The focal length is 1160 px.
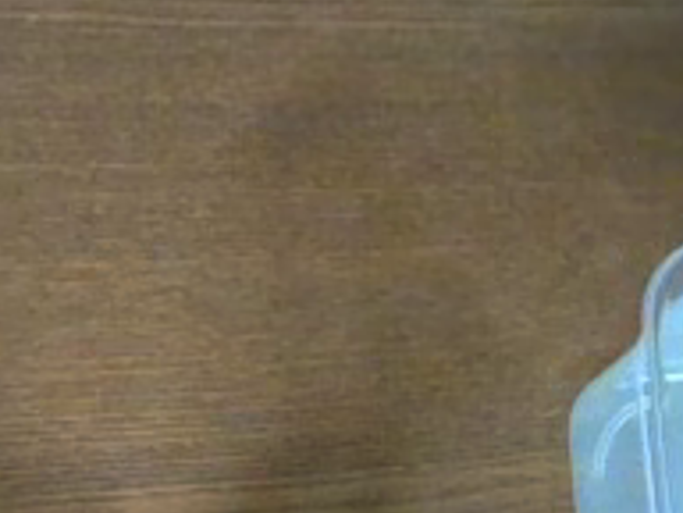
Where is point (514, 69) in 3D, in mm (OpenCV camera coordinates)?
(52, -56, 359)

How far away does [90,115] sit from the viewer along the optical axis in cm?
34.0

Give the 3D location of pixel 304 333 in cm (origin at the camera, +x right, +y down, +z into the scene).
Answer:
(-1.1, 2.2, 32.6)

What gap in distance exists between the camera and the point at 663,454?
0.23 m

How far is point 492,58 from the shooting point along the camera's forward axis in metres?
0.36

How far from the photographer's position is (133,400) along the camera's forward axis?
1.033 feet

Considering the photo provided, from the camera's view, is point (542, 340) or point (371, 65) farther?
point (371, 65)

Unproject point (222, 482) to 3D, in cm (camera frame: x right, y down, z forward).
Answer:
(-3.3, 6.2, 31.0)

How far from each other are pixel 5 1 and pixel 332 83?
0.336ft

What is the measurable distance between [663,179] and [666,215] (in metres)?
0.01

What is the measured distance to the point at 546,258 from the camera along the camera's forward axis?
1.118ft

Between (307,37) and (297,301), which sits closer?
(297,301)

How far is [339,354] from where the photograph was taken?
0.33 meters

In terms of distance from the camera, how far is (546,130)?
35.4 centimetres

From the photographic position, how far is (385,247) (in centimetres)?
33.7

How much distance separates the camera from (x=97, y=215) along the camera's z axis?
0.33m

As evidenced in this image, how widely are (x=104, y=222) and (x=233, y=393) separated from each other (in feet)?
0.20

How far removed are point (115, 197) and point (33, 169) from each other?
25 mm

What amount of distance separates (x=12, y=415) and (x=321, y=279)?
0.309 feet

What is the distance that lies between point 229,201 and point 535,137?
9.4 cm
